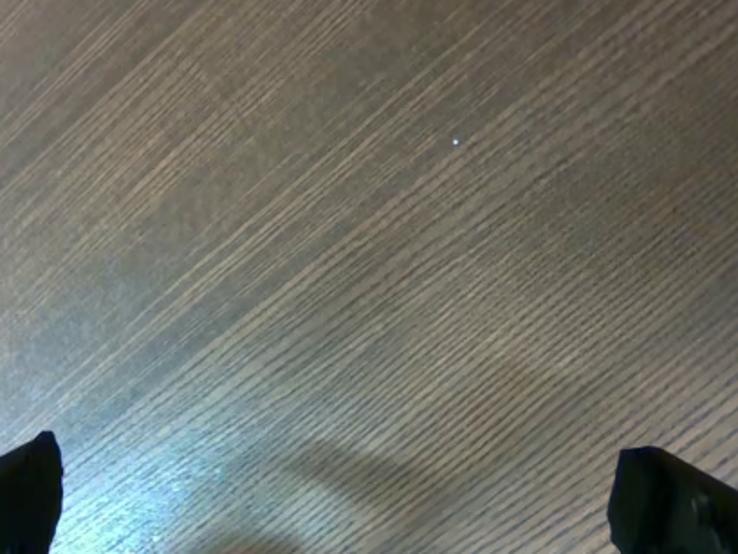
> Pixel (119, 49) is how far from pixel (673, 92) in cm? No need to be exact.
21
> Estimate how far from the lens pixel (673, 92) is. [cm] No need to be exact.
17
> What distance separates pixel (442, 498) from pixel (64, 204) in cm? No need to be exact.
19
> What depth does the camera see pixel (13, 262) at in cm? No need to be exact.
25
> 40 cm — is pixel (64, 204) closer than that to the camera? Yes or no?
yes
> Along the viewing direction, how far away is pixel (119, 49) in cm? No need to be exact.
24
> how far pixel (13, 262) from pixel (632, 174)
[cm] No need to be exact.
25
